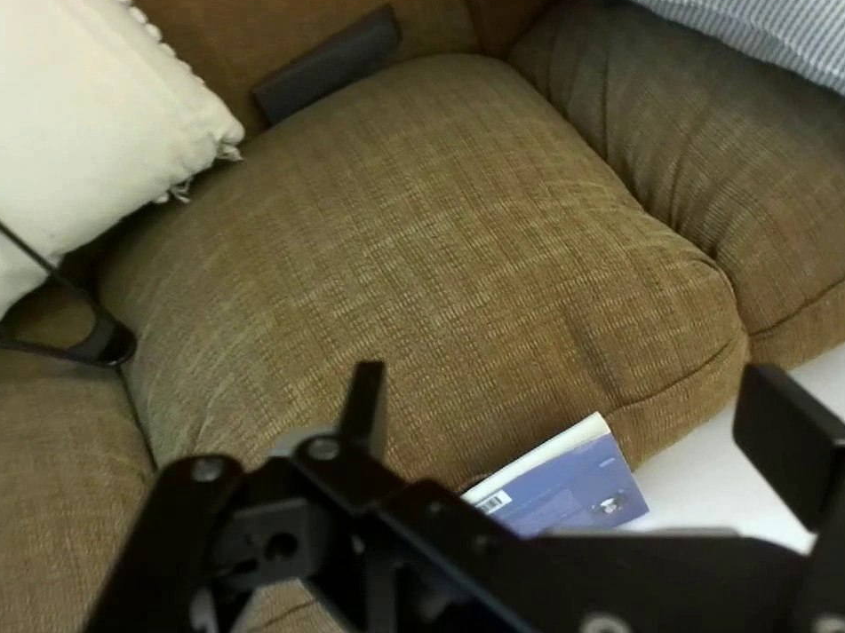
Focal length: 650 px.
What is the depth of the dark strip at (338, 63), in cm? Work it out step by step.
Actual size ≈ 18.6 cm
Edges: (260, 113), (399, 25)
Size in the image = sqrt((399 - 260)^2 + (113 - 25)^2) = 165 px
Distance from the camera = focal length * actual size / size in the image = 650 * 18.6 / 165 = 73.3 cm
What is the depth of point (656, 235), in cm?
57.8
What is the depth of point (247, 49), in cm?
69.0
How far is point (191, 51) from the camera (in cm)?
66.6
